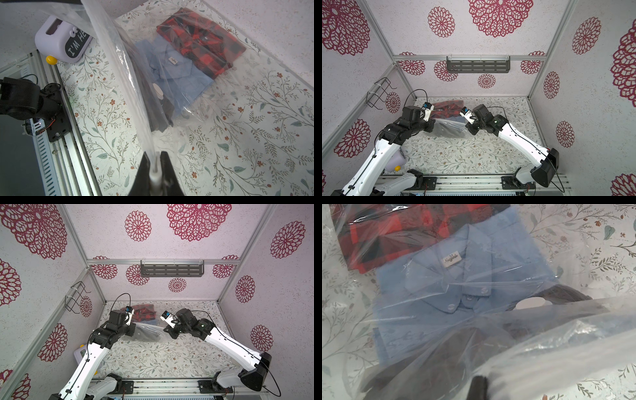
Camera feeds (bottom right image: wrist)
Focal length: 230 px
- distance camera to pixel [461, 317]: 0.381m
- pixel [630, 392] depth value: 0.353m
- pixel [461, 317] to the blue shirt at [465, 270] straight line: 0.074m
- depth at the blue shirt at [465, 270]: 0.391m
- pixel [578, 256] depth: 0.391m
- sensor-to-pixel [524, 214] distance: 0.411m
